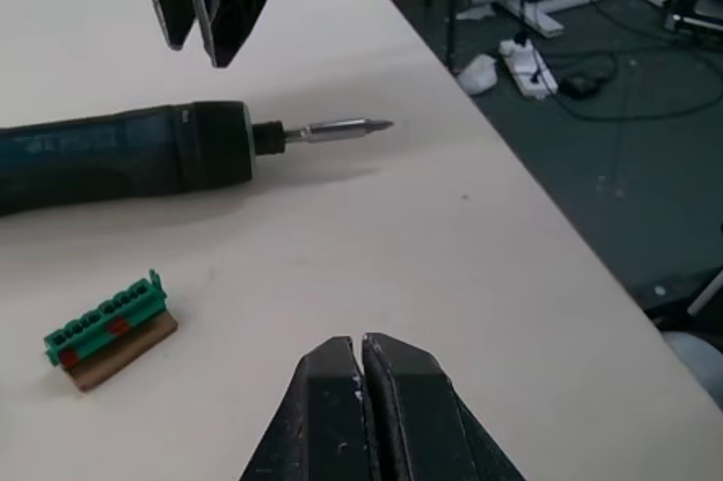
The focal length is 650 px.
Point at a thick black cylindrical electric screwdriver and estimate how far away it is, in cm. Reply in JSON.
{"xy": [170, 150], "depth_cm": 27.8}
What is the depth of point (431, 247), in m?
0.279
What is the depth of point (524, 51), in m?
1.582
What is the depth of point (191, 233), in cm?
28.6
